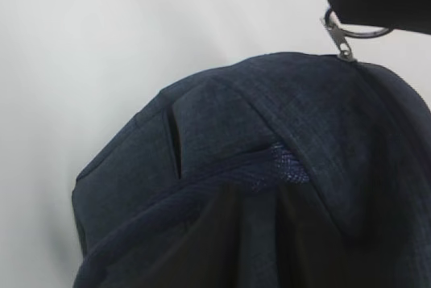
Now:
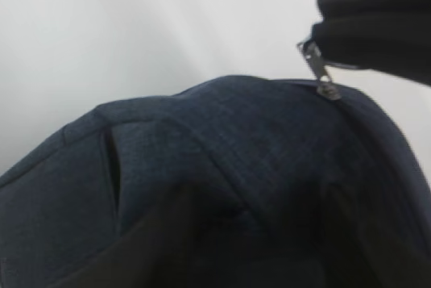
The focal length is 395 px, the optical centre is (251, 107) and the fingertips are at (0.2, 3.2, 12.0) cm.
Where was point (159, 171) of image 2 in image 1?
[210, 118]
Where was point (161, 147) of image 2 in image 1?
[211, 99]
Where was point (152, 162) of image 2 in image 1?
[205, 112]
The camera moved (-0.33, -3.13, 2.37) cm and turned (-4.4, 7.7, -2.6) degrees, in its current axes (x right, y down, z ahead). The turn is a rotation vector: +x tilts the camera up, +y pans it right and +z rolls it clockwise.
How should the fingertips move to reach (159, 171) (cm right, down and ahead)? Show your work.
In image 1: (210, 118)
Lens distortion: small
Corrected for the turn = (210, 118) rotated by (4.4, -7.7, 2.6) degrees = (155, 84)
Parallax in y = 84 - 171 = -87 px
Pixels from centre = 84 - 107 = -23 px
Depth = (focal length · move down - pixels from centre · move ahead) / parallax = (395 · (-3.13) - (-23) · 2.37) / (-87) = (-1236.35 - (-54.51)) / (-87) = -1181.84 / (-87) = 13.6 cm
Right of the camera = (x - centre x) · depth / focal length = (159 - 251) · 13.6 / 395 = -3.2 cm
Down from the camera = (y - centre y) · depth / focal length = (171 - 107) · 13.6 / 395 = 2.2 cm
Offset = (right, down, depth) - fingertips = (-3.2, 2.2, 13.6) - (0.2, 3.2, 12.0) = (-3.4, -1.0, 1.6) cm
If I closed now, would that point be between the fingertips? no
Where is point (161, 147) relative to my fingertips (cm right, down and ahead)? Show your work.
In image 1: (211, 99)
Lens distortion: small
Corrected for the turn = (211, 99) rotated by (4.4, -7.7, 2.6) degrees = (157, 65)
Parallax in y = 65 - 147 = -82 px
Pixels from centre = 65 - 107 = -42 px
Depth = (focal length · move down - pixels from centre · move ahead) / parallax = (395 · (-3.13) - (-42) · 2.37) / (-82) = (-1236.35 - (-99.54)) / (-82) = -1136.81 / (-82) = 13.9 cm
Right of the camera = (x - centre x) · depth / focal length = (161 - 251) · 13.9 / 395 = -3.2 cm
Down from the camera = (y - centre y) · depth / focal length = (147 - 107) · 13.9 / 395 = 1.4 cm
Offset = (right, down, depth) - fingertips = (-3.2, 1.4, 13.9) - (0.2, 3.2, 12.0) = (-3.4, -1.8, 1.9) cm
If I closed now, would that point be between the fingertips? no
